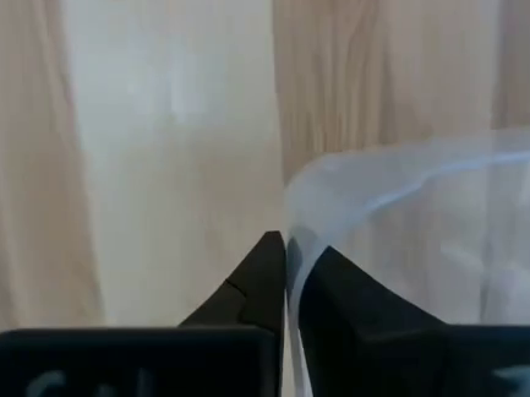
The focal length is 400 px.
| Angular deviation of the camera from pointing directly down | 14° |
